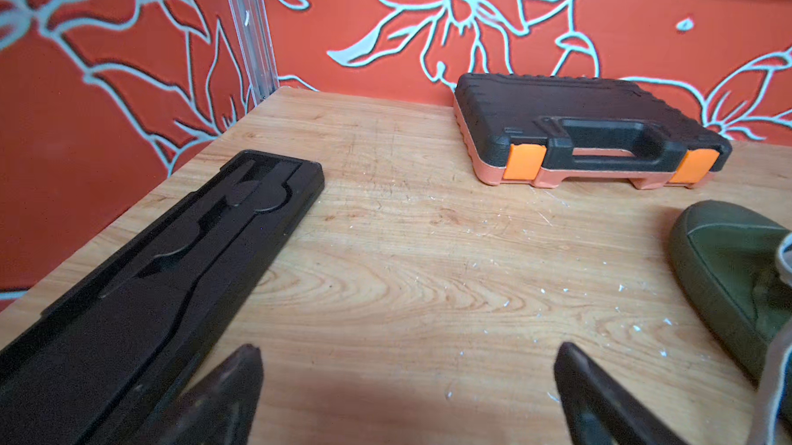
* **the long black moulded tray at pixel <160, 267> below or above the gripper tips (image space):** Above
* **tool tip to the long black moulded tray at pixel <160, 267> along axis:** 0.098 m
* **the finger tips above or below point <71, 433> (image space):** Above
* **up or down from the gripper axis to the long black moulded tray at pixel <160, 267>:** Down
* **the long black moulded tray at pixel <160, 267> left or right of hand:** Left
